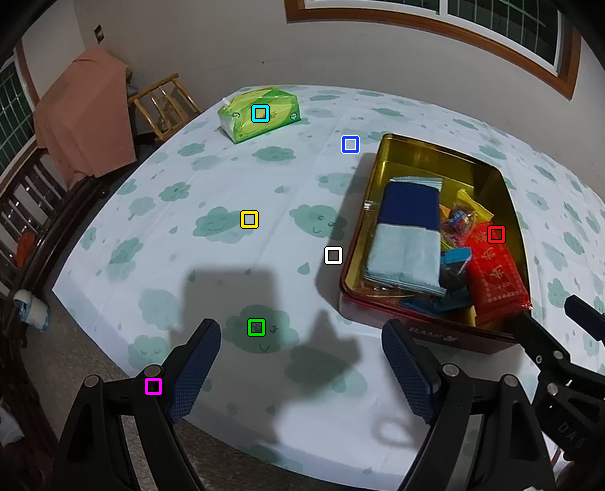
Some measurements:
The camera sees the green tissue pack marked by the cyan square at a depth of 14.4 inches.
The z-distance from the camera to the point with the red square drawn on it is 6.7 inches.
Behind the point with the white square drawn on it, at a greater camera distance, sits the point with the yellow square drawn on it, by 1.5 inches.
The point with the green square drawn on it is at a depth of 7.8 inches.
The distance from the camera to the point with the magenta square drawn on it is 2.3 inches.
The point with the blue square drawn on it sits 13.7 inches from the camera.
